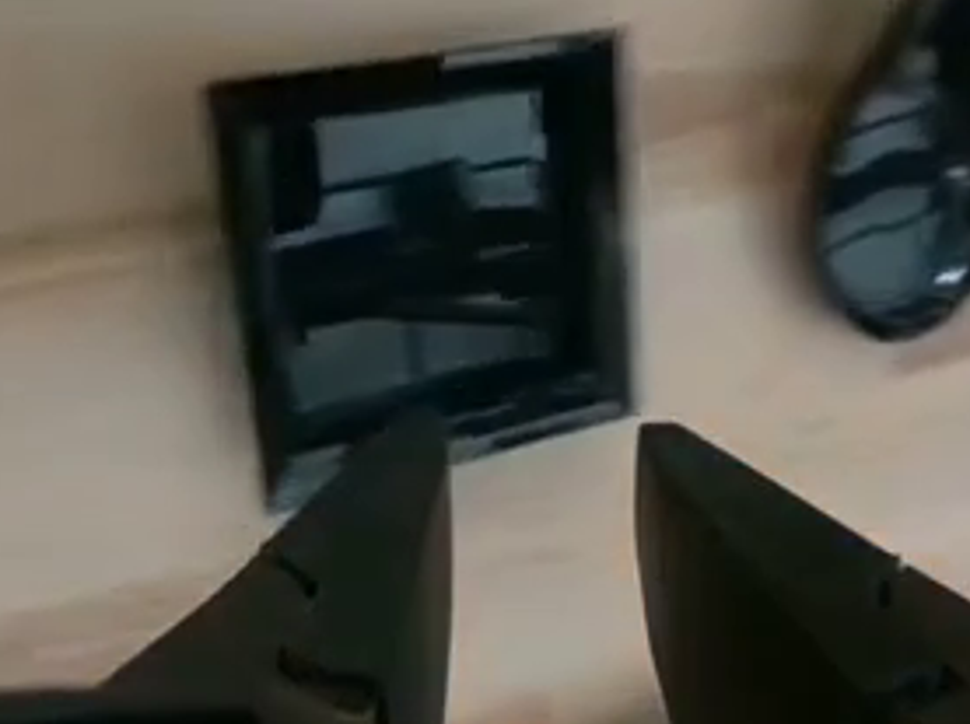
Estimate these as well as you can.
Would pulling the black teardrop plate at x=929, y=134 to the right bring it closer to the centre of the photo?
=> No
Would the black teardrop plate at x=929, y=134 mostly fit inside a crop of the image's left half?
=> No
